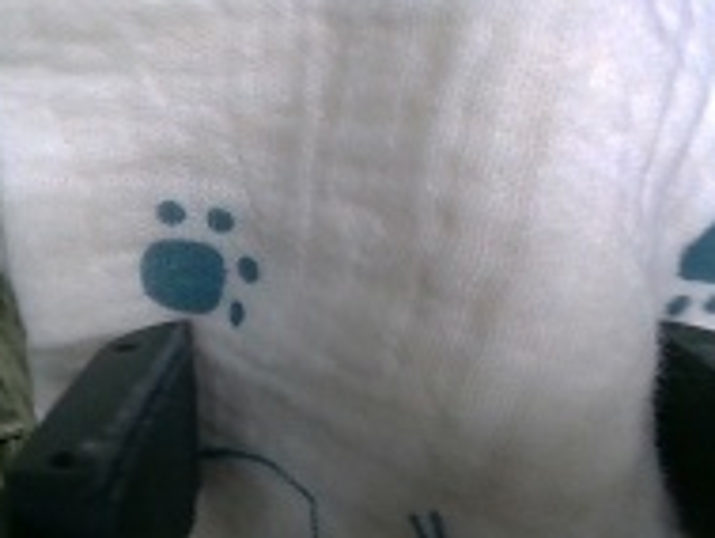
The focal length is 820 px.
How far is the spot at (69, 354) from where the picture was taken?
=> Approx. 10.1 cm
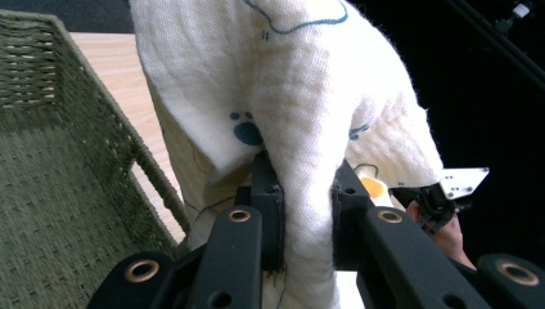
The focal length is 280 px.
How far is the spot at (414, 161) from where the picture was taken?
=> Approx. 11.6 cm
